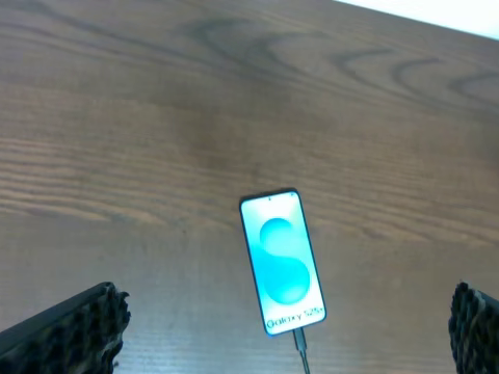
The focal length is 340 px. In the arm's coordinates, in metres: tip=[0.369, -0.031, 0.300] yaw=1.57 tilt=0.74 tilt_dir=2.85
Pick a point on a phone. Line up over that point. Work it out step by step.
Phone: pixel (290, 296)
Where the gripper would land: (219, 280)
Offset right in the picture ≈ 0.081 m
Offset up in the picture ≈ -0.017 m
Picture right, in the arm's axes = (cos(yaw), sin(yaw)) = (cos(1.57), sin(1.57)) = (0.001, 1.000)
Picture up, in the arm's axes = (-sin(yaw), cos(yaw)) = (-1.000, 0.001)
Move = offset right × picture right + offset up × picture up = 0.081 × (0.001, 1.000) + (-0.017) × (-1.000, 0.001) = (0.017, 0.081) m
Target = tip + move = (0.369, -0.031) + (0.017, 0.081) = (0.386, 0.050) m
Length of the move = √(0.017² + 0.081²) = 0.083 m
Already lined up (within 0.02 m)? 0.083 ≥ 0.02, so no
